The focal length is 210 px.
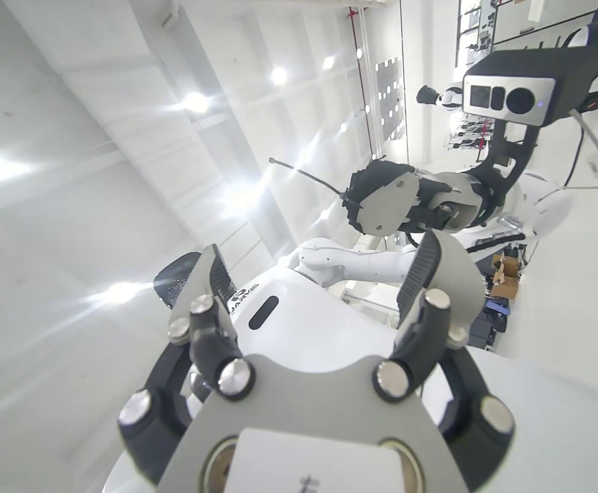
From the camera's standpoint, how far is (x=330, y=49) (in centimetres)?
542.0

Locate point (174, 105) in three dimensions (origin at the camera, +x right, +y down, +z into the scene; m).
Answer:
(-2.611, -2.279, 3.803)

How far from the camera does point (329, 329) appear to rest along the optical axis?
337 millimetres

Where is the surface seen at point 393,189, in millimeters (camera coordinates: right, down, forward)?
(57, -31, 154)

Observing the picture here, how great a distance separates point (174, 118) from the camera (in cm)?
384.1

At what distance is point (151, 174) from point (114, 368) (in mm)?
3405

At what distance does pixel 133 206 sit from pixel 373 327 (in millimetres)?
4618

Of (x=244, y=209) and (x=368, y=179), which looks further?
(x=244, y=209)

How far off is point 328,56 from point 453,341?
7082 millimetres

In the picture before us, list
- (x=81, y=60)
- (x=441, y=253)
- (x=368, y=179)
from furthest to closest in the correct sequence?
(x=81, y=60), (x=368, y=179), (x=441, y=253)

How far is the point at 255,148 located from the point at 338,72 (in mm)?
3288

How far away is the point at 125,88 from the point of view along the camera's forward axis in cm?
333.8

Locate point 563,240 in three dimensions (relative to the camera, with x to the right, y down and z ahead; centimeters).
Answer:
(260.7, 10.7, 220.0)

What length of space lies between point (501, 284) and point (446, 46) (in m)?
5.25

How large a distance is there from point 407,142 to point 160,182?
6587mm

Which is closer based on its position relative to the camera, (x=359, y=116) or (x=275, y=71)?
(x=275, y=71)

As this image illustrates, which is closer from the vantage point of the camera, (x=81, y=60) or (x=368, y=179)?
(x=368, y=179)

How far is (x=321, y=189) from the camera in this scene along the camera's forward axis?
6080 millimetres

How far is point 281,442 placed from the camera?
0.05m

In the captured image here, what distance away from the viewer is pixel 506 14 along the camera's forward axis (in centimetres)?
221.6

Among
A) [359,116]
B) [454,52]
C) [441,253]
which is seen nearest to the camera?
[441,253]

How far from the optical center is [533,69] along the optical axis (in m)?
0.12

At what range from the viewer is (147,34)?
11.507 feet
